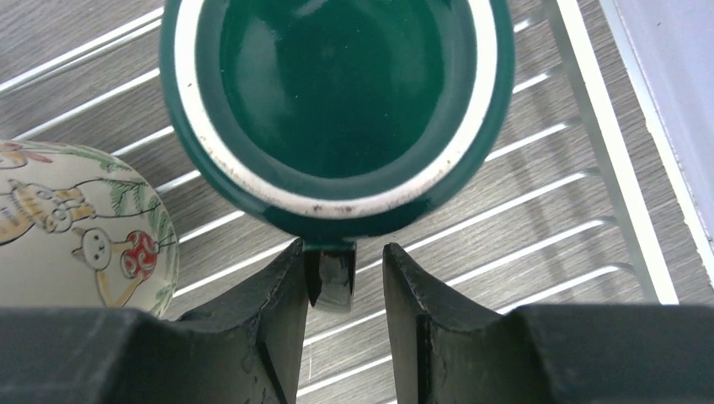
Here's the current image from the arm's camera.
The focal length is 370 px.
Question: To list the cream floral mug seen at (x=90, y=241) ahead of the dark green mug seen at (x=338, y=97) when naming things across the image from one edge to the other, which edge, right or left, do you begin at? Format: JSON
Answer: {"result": "left"}

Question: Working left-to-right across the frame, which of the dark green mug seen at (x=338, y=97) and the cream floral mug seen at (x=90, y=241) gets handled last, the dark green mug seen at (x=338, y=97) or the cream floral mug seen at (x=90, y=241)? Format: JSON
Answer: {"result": "the dark green mug"}

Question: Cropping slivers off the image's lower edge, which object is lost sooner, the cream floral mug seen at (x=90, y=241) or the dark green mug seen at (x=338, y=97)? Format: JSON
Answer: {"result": "the cream floral mug"}

